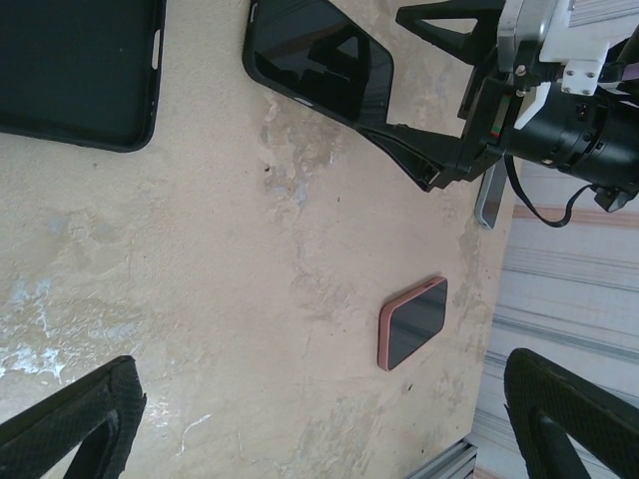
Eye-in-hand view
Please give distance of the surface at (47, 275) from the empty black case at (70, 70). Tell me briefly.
I'd say 3.6 inches.
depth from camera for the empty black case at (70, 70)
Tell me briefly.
It's about 6.6 inches away.
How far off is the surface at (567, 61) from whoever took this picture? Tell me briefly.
About 7.6 inches.
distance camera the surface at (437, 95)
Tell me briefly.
I'd estimate 17.1 inches.
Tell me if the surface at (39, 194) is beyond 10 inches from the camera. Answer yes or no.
No
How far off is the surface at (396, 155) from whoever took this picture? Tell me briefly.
11.8 inches from the camera.
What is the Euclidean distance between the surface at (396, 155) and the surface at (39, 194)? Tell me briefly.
That's roughly 9.1 inches.
